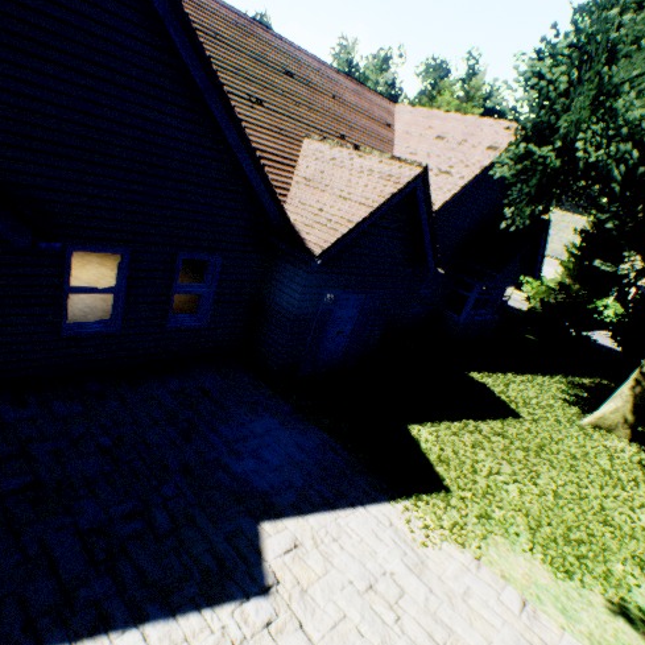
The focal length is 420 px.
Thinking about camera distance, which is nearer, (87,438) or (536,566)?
(87,438)

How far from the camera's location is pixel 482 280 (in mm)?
16927

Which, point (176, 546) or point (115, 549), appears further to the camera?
point (176, 546)

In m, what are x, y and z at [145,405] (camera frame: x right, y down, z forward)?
(-3.30, 1.55, 7.45)

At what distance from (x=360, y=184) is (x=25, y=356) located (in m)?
7.44

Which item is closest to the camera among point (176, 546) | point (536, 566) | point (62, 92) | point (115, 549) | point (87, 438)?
point (115, 549)

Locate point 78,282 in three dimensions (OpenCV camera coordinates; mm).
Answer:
(-7018, -1115, 11618)

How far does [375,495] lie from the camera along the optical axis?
285 inches

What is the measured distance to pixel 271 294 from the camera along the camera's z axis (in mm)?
9966

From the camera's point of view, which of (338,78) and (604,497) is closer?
(604,497)

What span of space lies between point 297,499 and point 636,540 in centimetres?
701

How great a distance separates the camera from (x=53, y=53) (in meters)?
5.49

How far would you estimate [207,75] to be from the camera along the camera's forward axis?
263 inches

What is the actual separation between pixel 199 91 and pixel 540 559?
939 cm

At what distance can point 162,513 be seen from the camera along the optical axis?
539cm

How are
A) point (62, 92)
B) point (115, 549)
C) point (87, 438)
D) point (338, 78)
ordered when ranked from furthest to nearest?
point (338, 78), point (87, 438), point (62, 92), point (115, 549)

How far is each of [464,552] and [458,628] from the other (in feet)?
4.86

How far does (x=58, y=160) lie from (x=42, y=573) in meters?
5.44

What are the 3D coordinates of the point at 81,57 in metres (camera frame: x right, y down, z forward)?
(-3.28, -3.54, 5.73)

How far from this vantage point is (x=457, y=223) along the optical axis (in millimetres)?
15823

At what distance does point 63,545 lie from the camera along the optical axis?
4504mm

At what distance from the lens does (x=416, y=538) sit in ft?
21.6

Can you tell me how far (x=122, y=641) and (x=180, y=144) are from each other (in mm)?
7075
